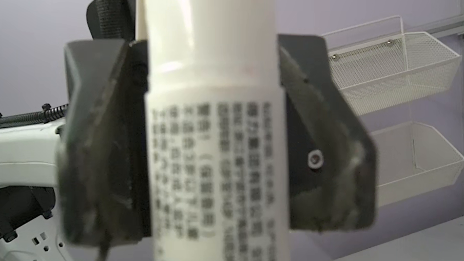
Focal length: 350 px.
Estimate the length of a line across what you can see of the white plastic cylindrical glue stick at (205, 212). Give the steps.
Real span ~ 2.3 cm
Edge pixels: (152, 214), (288, 209)
Span in pixels = sqrt((288 - 152)**2 + (214 - 209)**2) = 136 px
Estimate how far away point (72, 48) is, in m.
0.096
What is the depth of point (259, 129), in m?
0.056
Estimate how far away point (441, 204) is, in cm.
81.2
